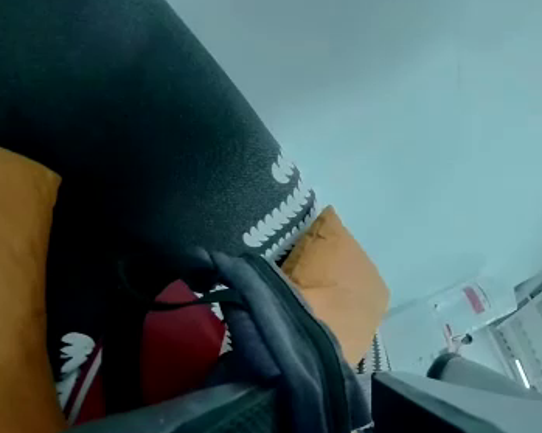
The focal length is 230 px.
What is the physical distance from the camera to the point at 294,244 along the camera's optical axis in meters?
0.517

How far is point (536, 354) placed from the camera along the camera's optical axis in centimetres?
154.5

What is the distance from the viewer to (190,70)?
1.007 feet

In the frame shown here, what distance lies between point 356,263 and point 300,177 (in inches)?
8.72

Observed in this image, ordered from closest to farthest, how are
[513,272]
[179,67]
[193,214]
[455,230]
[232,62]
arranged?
[179,67]
[232,62]
[193,214]
[455,230]
[513,272]

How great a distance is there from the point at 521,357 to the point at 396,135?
4173 mm

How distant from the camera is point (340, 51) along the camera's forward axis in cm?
33.3

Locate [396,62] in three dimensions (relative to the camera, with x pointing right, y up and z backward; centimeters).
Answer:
(19.5, 27.4, -33.9)

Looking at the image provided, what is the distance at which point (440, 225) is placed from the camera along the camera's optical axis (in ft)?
2.167

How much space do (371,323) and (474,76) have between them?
69.4 cm

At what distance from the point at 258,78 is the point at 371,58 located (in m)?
0.183

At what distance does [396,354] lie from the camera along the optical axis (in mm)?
1035

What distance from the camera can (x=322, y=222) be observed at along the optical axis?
1.482 feet

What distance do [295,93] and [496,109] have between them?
1.518 feet

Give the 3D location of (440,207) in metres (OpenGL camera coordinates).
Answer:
(0.506, 0.048, -0.599)

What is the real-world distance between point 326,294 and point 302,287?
53 millimetres

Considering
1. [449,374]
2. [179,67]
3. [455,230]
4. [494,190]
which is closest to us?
[449,374]

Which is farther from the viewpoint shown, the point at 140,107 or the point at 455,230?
the point at 455,230

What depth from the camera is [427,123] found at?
417mm

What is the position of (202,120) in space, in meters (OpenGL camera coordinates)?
(-0.100, 0.138, -0.341)

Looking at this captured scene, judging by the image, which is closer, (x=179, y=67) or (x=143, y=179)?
(x=179, y=67)

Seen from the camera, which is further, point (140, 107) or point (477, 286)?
point (477, 286)

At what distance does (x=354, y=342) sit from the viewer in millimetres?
577
